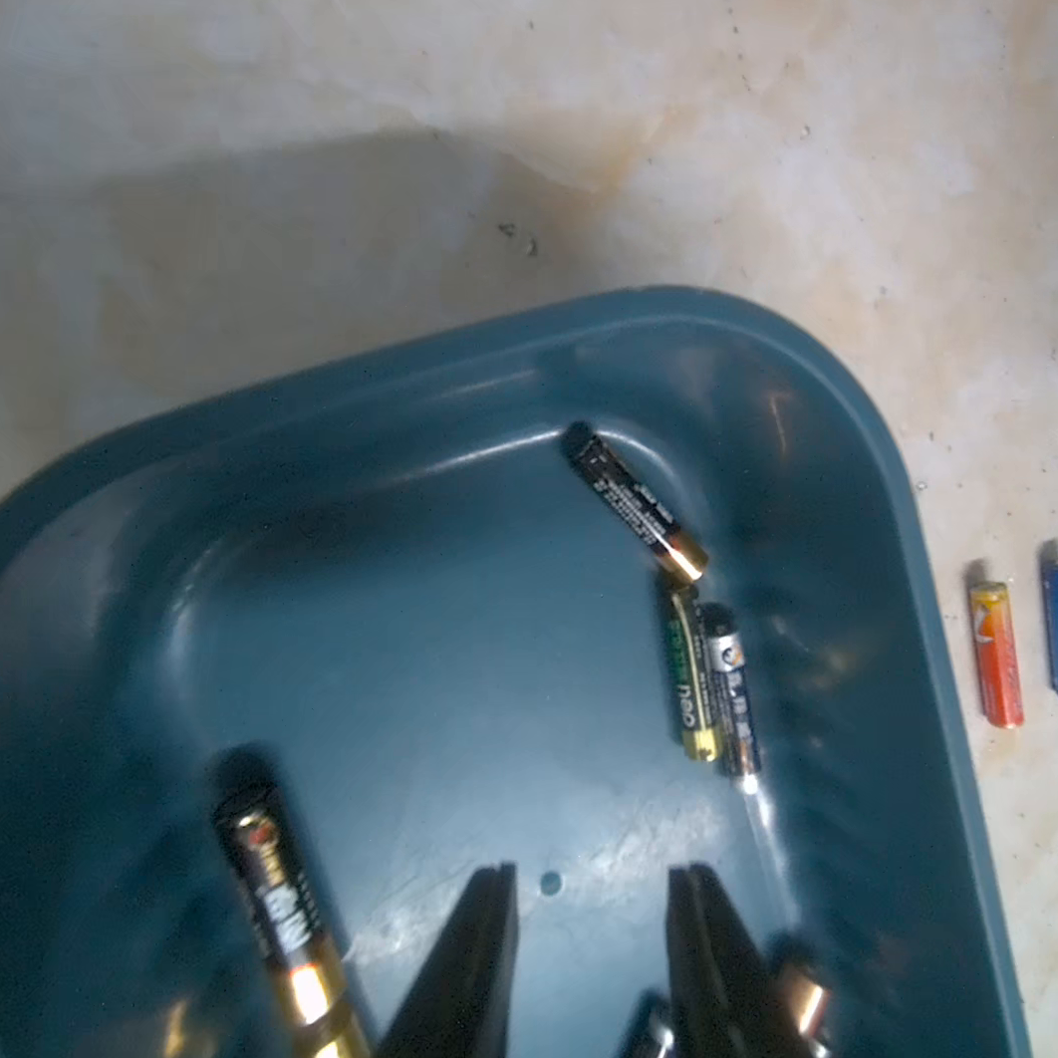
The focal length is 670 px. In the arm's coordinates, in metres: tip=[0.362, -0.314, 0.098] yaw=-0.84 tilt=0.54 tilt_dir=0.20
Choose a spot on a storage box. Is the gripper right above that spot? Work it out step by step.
Storage box: pixel (837, 414)
Spot straight below the gripper: (524, 732)
Offset right in the image ≈ 0.042 m
Offset up in the image ≈ 0.067 m
Image right, in the arm's axes = (cos(yaw), sin(yaw)) = (cos(-0.84), sin(-0.84)) = (0.667, -0.745)
Image up, in the arm's axes = (-sin(yaw), cos(yaw)) = (0.745, 0.667)
Move = offset right × image right + offset up × image up = 0.042 × (0.667, -0.745) + 0.067 × (0.745, 0.667) = (0.078, 0.013) m
Goal = tip + move = (0.362, -0.314) + (0.078, 0.013) = (0.440, -0.301) m
Distance to move = √(0.078² + 0.013²) = 0.079 m
Lined up (within 0.02 m)? 0.079 ≥ 0.02, so no
